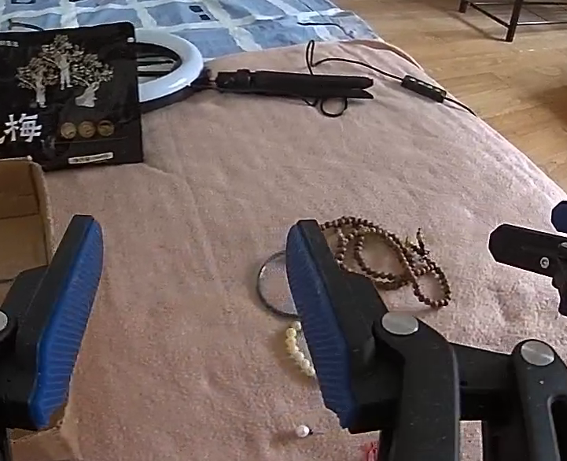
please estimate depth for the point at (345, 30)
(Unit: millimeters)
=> 847 millimeters
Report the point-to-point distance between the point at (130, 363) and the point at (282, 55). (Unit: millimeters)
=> 526 millimeters
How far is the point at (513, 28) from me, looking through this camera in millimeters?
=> 1713 millimeters
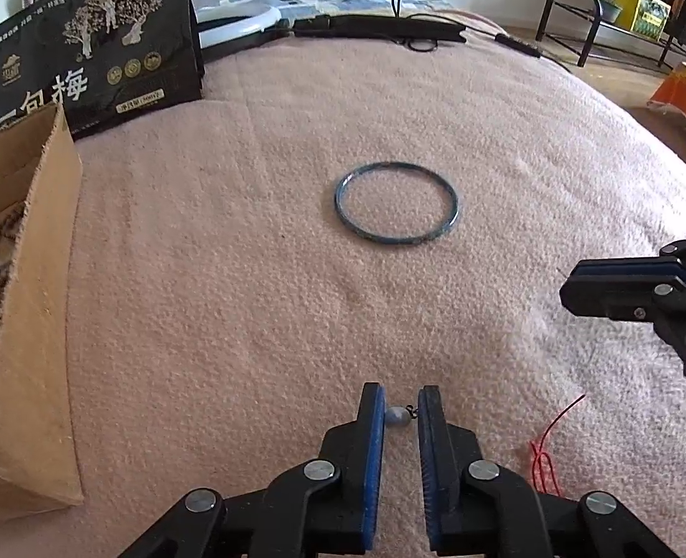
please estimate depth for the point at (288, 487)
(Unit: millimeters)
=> 73 millimeters
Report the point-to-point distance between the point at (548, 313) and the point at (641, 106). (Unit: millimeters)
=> 1691 millimeters
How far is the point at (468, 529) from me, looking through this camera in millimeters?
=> 62 millimeters
